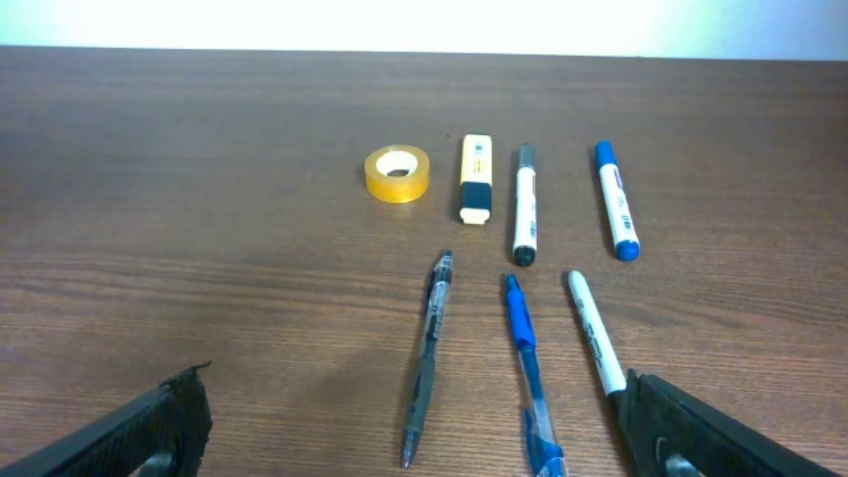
1. Suppose the picture is rotated 180 degrees. Which side of the gripper would the blue pen near <546, 452> then be on, right or left?
Left
2. Suppose the image is mirrored across its vertical midline. Is the white pen near <614, 382> then left or right of centre?
Left
